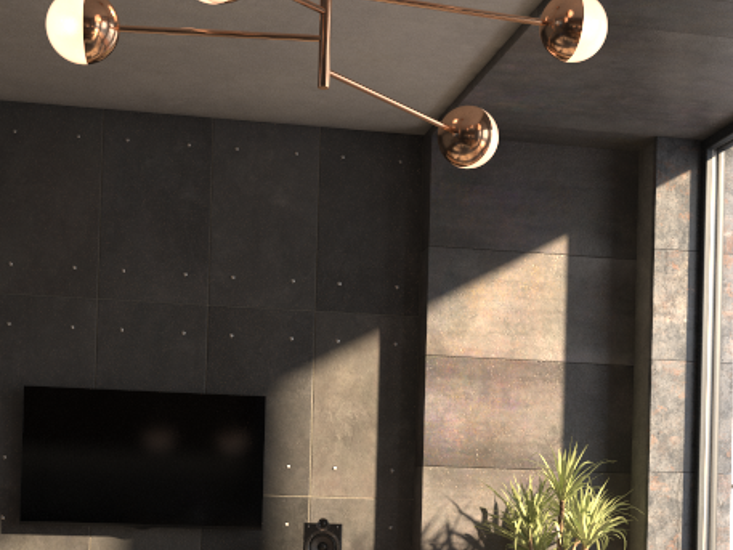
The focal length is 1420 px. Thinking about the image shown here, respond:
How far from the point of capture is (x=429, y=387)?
768cm

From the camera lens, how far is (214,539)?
24.7 feet

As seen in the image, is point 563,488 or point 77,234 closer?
point 563,488

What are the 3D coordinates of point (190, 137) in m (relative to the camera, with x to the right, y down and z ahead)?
(-0.95, -0.73, 7.85)

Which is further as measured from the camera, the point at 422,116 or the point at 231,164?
the point at 231,164

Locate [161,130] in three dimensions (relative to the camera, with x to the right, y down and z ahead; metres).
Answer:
(-1.10, -0.76, 7.83)

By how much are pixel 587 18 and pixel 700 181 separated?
3.93 meters

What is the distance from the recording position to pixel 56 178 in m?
7.68

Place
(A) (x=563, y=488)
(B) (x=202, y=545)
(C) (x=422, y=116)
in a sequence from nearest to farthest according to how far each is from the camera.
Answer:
1. (C) (x=422, y=116)
2. (A) (x=563, y=488)
3. (B) (x=202, y=545)

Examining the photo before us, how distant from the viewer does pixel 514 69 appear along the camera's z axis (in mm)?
6781

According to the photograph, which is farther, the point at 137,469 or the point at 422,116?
the point at 137,469

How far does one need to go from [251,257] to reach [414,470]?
4.82ft

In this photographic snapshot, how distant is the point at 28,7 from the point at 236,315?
209 cm

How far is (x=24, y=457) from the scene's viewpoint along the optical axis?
24.0 feet

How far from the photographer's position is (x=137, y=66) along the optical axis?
7.07 m

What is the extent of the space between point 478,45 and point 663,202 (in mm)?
1692

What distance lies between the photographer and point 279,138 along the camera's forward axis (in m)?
7.94

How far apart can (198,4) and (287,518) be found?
283 centimetres

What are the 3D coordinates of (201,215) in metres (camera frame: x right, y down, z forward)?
(-0.89, -0.31, 7.80)

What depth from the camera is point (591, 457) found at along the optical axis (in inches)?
307

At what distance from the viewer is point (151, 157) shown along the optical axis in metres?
7.79

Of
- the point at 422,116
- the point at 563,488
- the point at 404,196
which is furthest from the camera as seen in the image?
the point at 404,196

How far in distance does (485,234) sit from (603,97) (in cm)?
110
